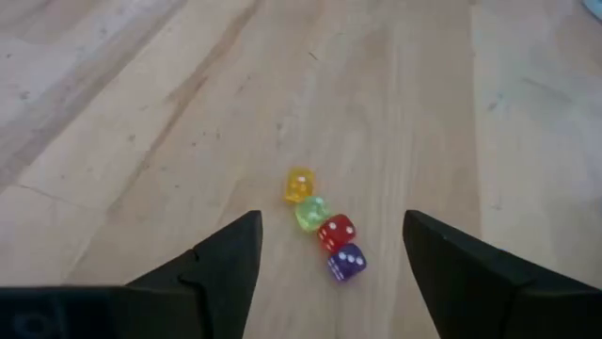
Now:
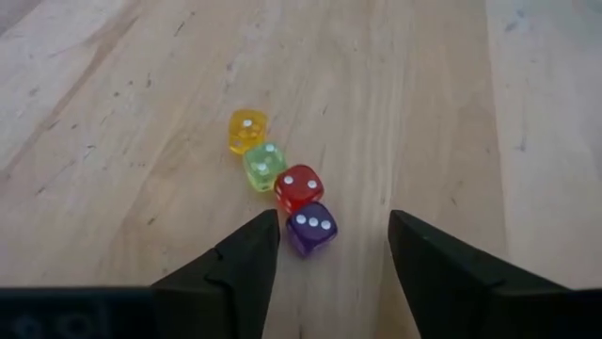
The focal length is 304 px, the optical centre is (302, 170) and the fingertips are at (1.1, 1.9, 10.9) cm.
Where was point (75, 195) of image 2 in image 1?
[169, 224]
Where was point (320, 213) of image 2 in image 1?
[354, 251]
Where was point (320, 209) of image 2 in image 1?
[354, 249]
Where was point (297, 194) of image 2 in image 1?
[338, 236]
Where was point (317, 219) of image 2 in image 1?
[353, 256]
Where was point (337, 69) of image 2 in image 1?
[362, 133]
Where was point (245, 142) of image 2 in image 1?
[300, 194]
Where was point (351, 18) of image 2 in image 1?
[372, 90]
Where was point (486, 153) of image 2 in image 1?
[472, 211]
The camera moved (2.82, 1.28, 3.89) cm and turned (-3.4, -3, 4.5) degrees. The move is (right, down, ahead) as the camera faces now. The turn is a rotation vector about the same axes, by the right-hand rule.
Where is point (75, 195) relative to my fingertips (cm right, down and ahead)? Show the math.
Same point in image 1: (169, 224)
Lens distortion: small
Without the rotation = (169, 224) rotated by (3.4, 3, -4.5) degrees = (192, 214)
Parallax in x = 192 − 75 = 117 px
Pixels from centre = 192 − 302 = -110 px
Depth = (focal length × move right − pixels from centre × move ahead) ÷ parallax = (304 × 2.82 − (-110) × 3.89) ÷ 117 = (857.28 − (-427.9)) ÷ 117 = 1285.18 ÷ 117 = 11.0 cm
Right of the camera = (x − centre x) × depth ÷ focal length = (75 − 302) × 11.0 ÷ 304 = -8.2 cm
Down from the camera = (y − centre y) × depth ÷ focal length = (195 − 170) × 11.0 ÷ 304 = 0.9 cm
From the fingertips = (right, down, depth) − fingertips = (-8.2, 0.9, 11.0) − (1.1, 1.9, 10.9) = (-9.3, -1.0, 0.1) cm
Between the fingers? no
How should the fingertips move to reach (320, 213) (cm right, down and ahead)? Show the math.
Same point in image 1: (354, 251)
Lens distortion: small
Without the rotation = (354, 251) rotated by (3.4, 3, -4.5) degrees = (375, 228)
Parallax in x = 375 − 320 = 55 px
Pixels from centre = 375 − 302 = 73 px
Depth = (focal length × move right − pixels from centre × move ahead) ÷ parallax = (304 × 2.82 − 73 × 3.89) ÷ 55 = (857.28 − 283.97) ÷ 55 = 573.31 ÷ 55 = 10.4 cm
Right of the camera = (x − centre x) × depth ÷ focal length = (320 − 302) × 10.4 ÷ 304 = 0.6 cm
Down from the camera = (y − centre y) × depth ÷ focal length = (213 − 170) × 10.4 ÷ 304 = 1.5 cm
From the fingertips = (right, down, depth) − fingertips = (0.6, 1.5, 10.4) − (1.1, 1.9, 10.9) = (-0.5, -0.4, -0.5) cm
Between the fingers? yes
